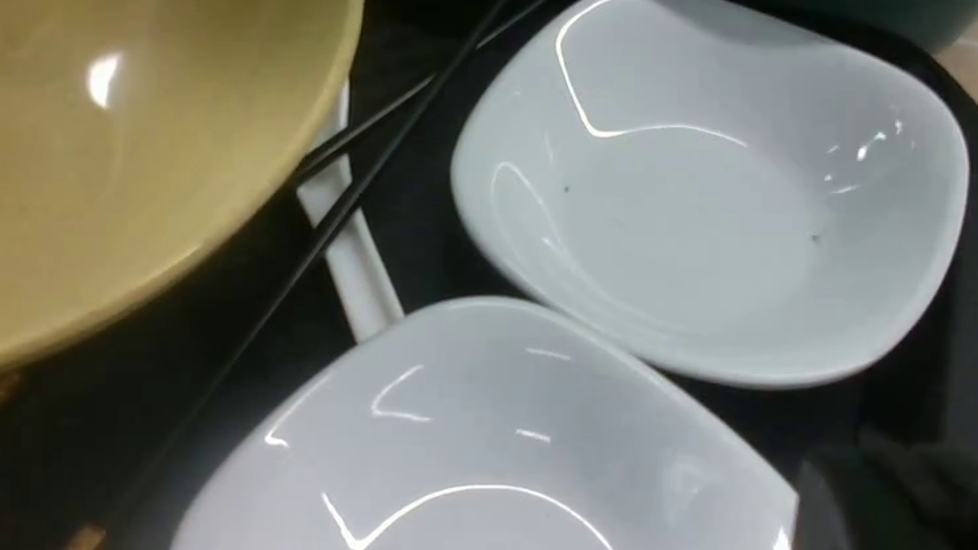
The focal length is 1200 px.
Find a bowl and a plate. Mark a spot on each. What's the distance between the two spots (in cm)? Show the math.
Bowl: at (714, 165), depth ≈ 37.3 cm
Plate: at (490, 516), depth ≈ 29.5 cm
Offset in the image plane ≈ 11.5 cm
Depth offset = 37.3 - 29.5 = 7.8 cm
Distance = √(offset in the image plane² + depth offset²) = √(11.5² + 7.8²) = 13.9 cm
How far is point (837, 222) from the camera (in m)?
0.353
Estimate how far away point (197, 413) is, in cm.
31.4
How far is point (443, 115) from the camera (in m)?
0.385
